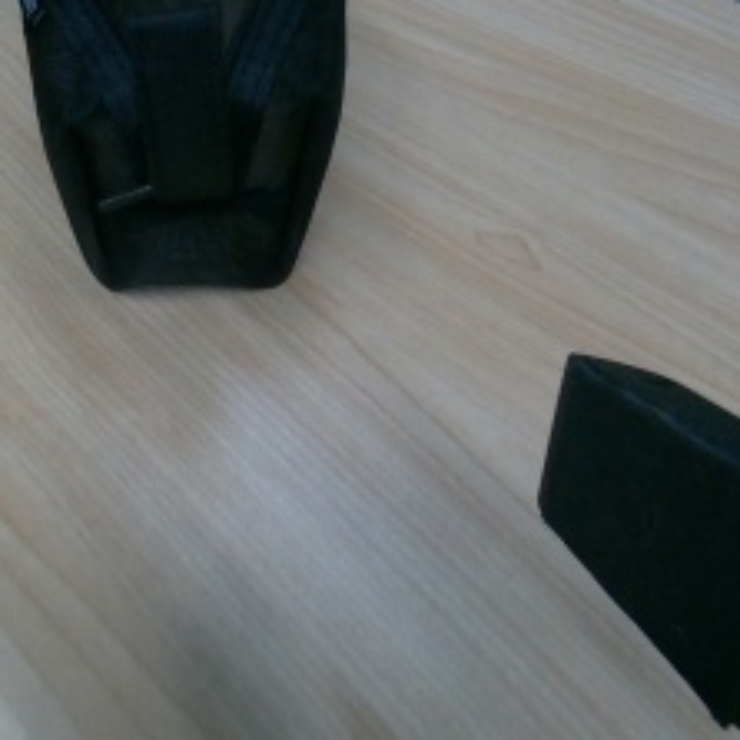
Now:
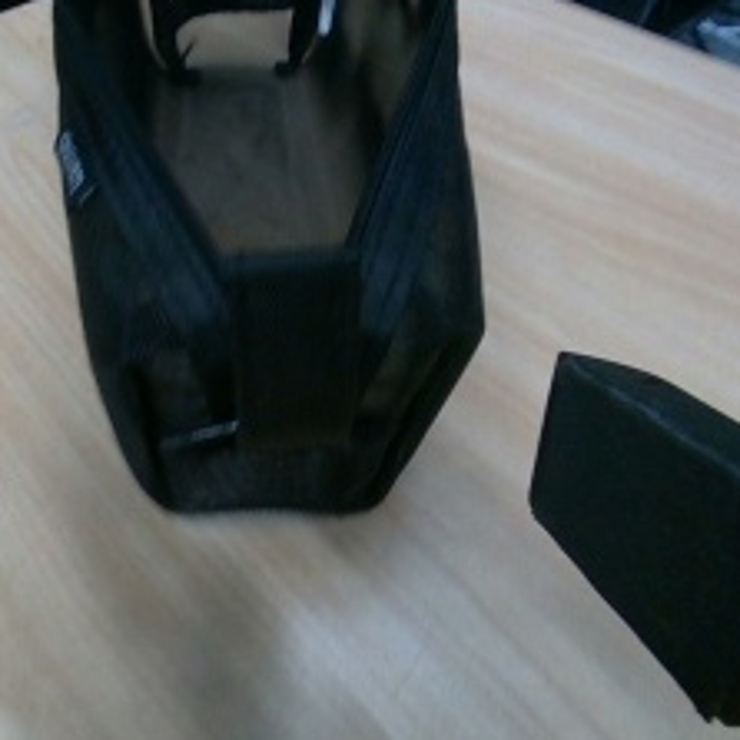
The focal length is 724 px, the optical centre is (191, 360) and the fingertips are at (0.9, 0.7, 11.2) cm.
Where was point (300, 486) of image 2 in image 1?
[218, 262]
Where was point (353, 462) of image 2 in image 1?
[257, 240]
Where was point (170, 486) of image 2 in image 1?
[113, 258]
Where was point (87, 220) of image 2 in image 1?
[40, 39]
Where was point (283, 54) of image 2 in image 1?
out of view
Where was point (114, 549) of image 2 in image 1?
[71, 316]
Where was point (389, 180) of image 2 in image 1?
out of view
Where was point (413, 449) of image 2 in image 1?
[304, 230]
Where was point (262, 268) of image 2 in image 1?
[153, 22]
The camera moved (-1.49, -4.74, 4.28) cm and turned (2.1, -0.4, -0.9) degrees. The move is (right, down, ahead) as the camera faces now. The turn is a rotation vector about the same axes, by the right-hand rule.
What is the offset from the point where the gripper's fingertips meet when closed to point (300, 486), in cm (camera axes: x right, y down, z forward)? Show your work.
Same point in image 1: (218, 262)
Lens distortion: small
Corrected for the turn = (218, 262) rotated by (-2.1, 0.4, 0.9) degrees = (224, 289)
Shift in y = 289 - 486 = -197 px
Pixels from centre = 289 - 360 = -71 px
Depth = (focal length * move down - pixels from centre * move ahead) / shift = (724 * (-4.74) - (-71) * 4.28) / (-197) = (-3431.76 - (-303.88)) / (-197) = -3127.88 / (-197) = 15.9 cm
Right of the camera = (x - centre x) * depth / focal length = (300 - 191) * 15.9 / 724 = 2.4 cm
Down from the camera = (y - centre y) * depth / focal length = (486 - 360) * 15.9 / 724 = 2.8 cm
From the fingertips = (right, down, depth) - fingertips = (2.4, 2.8, 15.9) - (0.9, 0.7, 11.2) = (1.5, 2.1, 4.7) cm
Would closing now pinch that exact spot? no
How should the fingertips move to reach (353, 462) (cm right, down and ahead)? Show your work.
Same point in image 1: (257, 240)
Lens distortion: small
Corrected for the turn = (257, 240) rotated by (-2.1, 0.4, 0.9) degrees = (263, 268)
Shift in y = 268 - 462 = -194 px
Pixels from centre = 268 - 360 = -92 px
Depth = (focal length * move down - pixels from centre * move ahead) / shift = (724 * (-4.74) - (-92) * 4.28) / (-194) = (-3431.76 - (-393.76)) / (-194) = -3038 / (-194) = 15.7 cm
Right of the camera = (x - centre x) * depth / focal length = (353 - 191) * 15.7 / 724 = 3.5 cm
Down from the camera = (y - centre y) * depth / focal length = (462 - 360) * 15.7 / 724 = 2.2 cm
From the fingertips = (right, down, depth) - fingertips = (3.5, 2.2, 15.7) - (0.9, 0.7, 11.2) = (2.6, 1.5, 4.5) cm
Would closing now pinch that exact spot? no
